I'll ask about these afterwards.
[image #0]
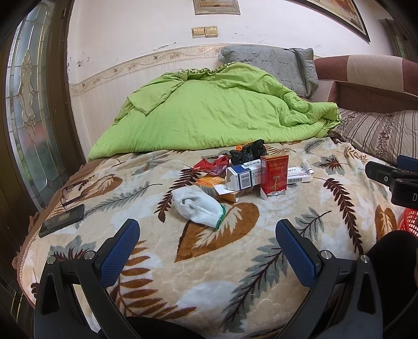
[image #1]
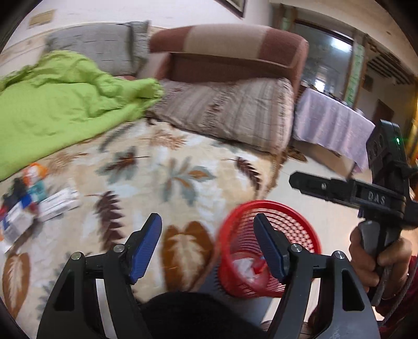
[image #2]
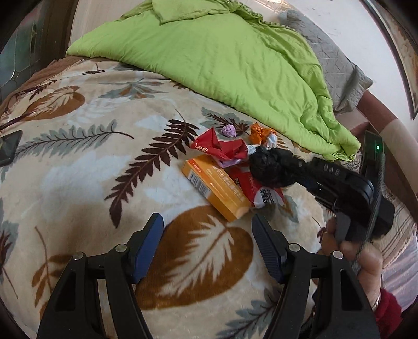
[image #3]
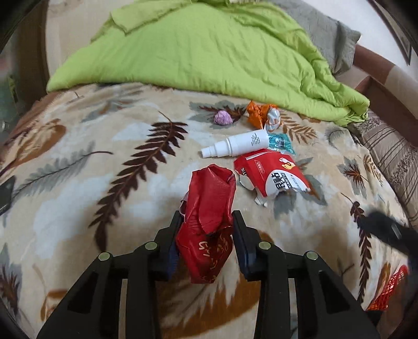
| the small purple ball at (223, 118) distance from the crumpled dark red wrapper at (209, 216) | 0.219m |
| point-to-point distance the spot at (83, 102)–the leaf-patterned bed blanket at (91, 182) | 0.280m |
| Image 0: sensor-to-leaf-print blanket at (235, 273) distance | 0.174m |
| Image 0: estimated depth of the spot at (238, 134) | 0.637m |
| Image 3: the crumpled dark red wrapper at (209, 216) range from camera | 0.104m |
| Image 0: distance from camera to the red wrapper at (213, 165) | 0.374m |
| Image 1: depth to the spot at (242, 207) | 0.307m |
